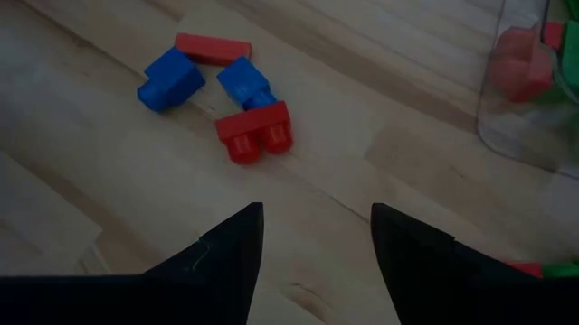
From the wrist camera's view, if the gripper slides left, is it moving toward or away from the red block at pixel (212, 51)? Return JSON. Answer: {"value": "toward"}
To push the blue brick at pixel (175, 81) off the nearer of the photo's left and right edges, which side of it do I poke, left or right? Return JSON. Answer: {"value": "right"}
